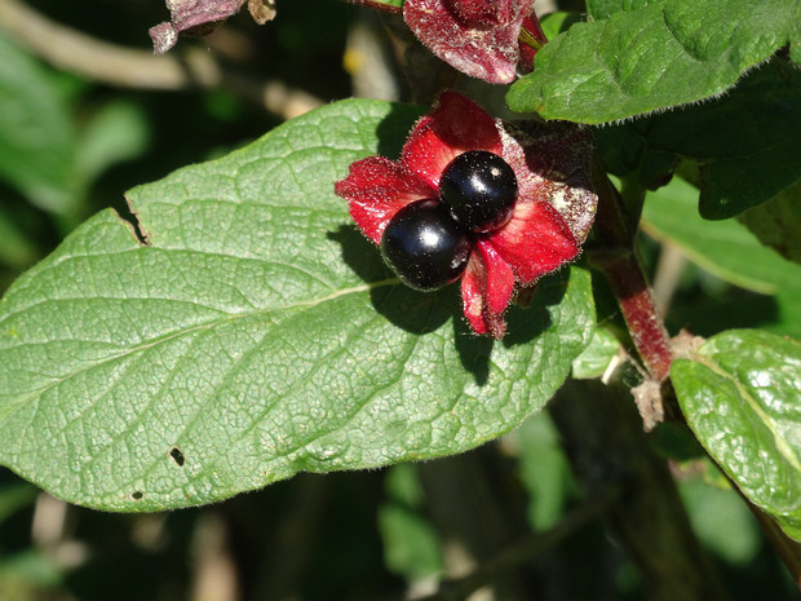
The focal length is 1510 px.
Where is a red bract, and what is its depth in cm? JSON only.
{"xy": [531, 216], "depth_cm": 15.6}
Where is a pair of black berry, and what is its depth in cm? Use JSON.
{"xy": [450, 220], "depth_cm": 15.5}
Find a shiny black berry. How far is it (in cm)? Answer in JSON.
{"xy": [425, 246], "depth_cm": 15.3}
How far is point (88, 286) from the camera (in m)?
0.172
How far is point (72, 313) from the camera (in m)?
0.171
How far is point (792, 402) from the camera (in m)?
0.171
